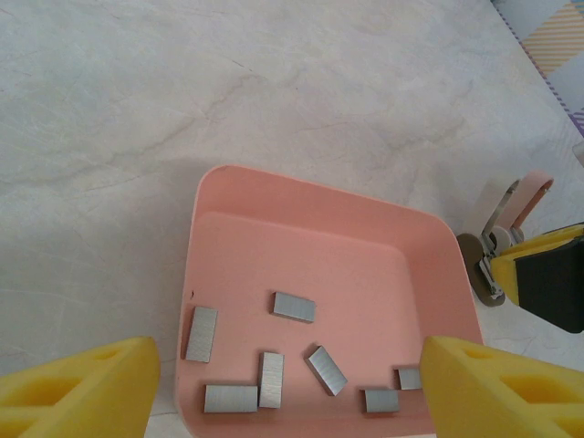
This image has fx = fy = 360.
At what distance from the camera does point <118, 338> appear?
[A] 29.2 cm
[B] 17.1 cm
B
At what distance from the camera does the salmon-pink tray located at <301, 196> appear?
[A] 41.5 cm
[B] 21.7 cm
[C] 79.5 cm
B
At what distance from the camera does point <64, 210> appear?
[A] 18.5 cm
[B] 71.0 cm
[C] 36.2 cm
A
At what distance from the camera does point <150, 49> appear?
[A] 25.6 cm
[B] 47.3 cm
A
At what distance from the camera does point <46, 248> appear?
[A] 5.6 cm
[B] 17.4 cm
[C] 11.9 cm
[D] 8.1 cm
B
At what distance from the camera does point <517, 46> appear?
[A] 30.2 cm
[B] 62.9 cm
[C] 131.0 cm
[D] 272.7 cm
B
